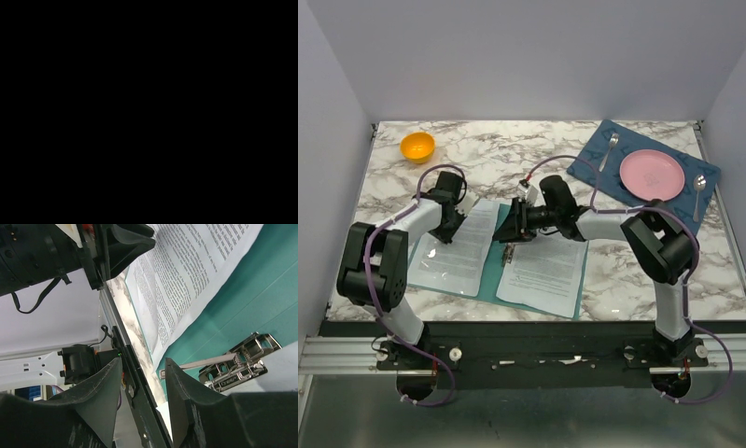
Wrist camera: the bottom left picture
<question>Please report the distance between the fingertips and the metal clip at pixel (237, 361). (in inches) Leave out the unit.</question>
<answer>3.1</answer>
